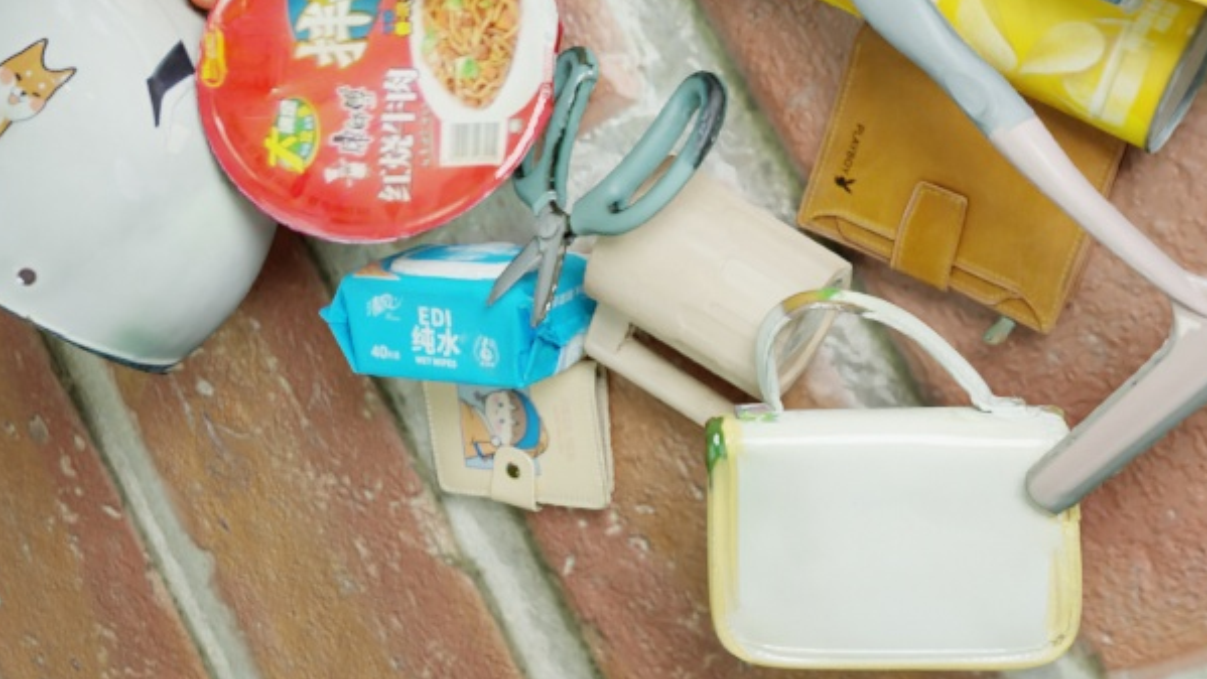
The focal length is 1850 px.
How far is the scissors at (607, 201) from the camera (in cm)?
90.0
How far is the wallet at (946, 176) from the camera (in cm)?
85.6
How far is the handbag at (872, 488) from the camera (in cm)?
84.8
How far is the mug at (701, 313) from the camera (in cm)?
91.6
